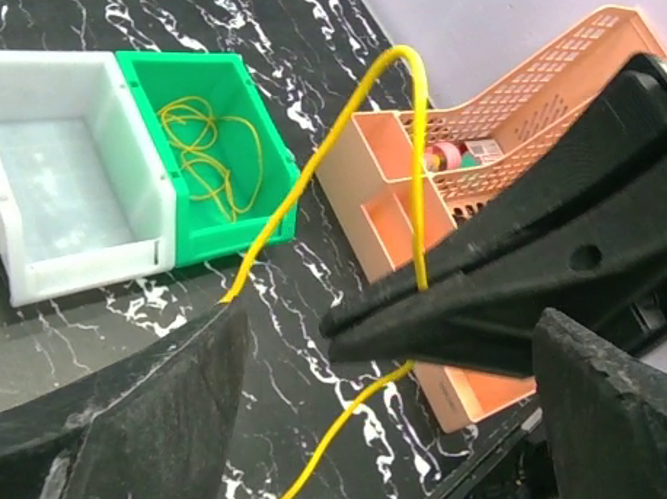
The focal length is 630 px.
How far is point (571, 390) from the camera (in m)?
0.118
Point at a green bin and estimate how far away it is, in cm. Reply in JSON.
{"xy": [168, 76], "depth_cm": 56.0}
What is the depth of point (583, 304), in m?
0.192
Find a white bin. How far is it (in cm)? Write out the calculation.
Location: (48, 134)
Endpoints: (32, 51), (88, 287)
Size in the image = sqrt((88 - 32)^2 + (287 - 51)^2) = 243 px
True size ≈ 18.5 cm
Depth = focal length * true size / size in the image = 630 * 18.5 / 243 = 48.0 cm
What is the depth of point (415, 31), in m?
0.937
